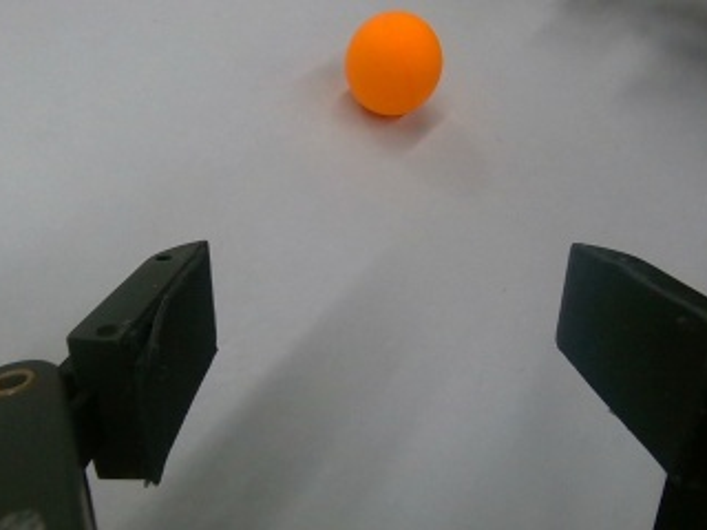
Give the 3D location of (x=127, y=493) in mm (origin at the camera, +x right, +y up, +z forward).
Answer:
(-58, -59, 120)

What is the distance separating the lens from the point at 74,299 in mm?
143

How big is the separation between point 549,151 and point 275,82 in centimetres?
12.8

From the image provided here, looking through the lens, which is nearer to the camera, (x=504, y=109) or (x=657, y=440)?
(x=657, y=440)

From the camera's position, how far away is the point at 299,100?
20.8 cm

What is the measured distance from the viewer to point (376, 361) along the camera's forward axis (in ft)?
0.497

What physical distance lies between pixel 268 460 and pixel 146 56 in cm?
17.7

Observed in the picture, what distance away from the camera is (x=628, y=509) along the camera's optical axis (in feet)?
0.465

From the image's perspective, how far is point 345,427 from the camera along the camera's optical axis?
13.9 centimetres

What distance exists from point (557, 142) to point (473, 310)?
10.8 cm

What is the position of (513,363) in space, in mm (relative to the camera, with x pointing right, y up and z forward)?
(53, -32, 160)

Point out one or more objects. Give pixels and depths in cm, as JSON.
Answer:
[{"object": "ball", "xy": [396, 62], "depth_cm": 18.5}]

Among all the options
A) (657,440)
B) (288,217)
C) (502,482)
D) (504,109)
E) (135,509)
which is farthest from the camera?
(504,109)

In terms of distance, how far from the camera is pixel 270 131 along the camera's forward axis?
0.640 ft

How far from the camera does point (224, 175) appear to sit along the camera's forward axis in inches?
7.05

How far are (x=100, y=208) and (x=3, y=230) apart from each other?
0.098 feet

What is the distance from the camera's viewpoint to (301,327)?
0.152 m

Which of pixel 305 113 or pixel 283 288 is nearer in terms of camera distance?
pixel 283 288
